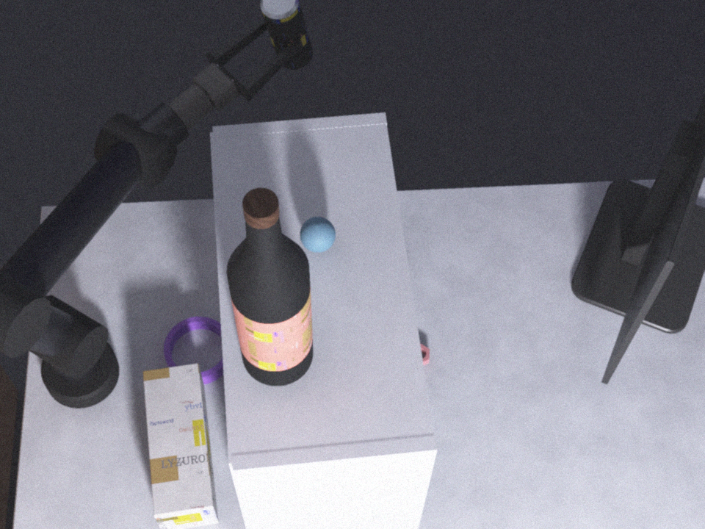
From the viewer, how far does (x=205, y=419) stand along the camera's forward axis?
1.424m

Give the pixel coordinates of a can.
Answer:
(287, 29)

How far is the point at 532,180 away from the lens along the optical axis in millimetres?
2506

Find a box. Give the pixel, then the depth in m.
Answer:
[179,447], 1.365 m

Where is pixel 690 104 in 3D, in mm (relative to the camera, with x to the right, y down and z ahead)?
(809, -382, 2616)

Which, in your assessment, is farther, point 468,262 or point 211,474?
point 468,262

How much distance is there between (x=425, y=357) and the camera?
1.494 meters

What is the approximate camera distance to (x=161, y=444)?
53.80 inches

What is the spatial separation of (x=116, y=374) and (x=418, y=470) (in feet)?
1.632

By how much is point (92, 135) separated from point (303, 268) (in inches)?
66.33

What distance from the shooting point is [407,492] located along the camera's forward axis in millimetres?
1233

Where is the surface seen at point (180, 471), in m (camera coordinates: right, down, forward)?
(-0.213, 0.255, 1.350)

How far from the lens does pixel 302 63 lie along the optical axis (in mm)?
1576

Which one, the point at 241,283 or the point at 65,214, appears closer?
the point at 241,283

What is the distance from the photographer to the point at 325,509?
125.6 centimetres

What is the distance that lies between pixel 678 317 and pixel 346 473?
0.620 meters

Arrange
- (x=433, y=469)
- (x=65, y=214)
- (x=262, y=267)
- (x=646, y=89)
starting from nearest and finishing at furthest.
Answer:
(x=262, y=267) → (x=65, y=214) → (x=433, y=469) → (x=646, y=89)

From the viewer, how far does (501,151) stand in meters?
2.543

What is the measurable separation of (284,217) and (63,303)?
1.093 ft
